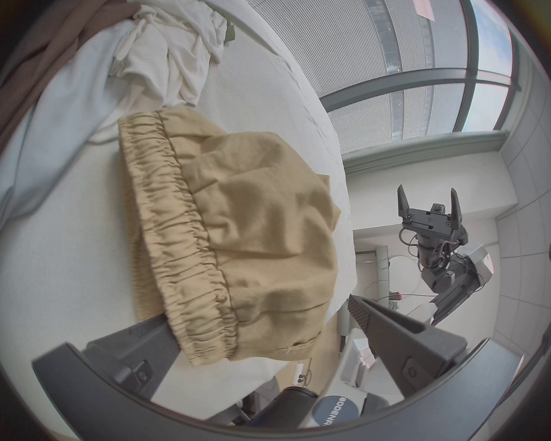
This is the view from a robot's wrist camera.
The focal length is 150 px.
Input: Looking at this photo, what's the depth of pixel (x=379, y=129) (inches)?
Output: Around 50.8 inches.
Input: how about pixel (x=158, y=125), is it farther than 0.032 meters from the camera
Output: Yes.
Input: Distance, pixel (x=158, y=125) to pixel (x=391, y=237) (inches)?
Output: Close to 105.6 inches.
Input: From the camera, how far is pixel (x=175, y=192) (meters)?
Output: I'd estimate 0.077 meters.
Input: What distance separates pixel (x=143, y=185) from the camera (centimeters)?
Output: The camera is 6.7 centimeters from pixel (x=143, y=185).
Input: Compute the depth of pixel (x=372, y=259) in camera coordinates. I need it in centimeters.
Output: 208.5 centimeters or so.
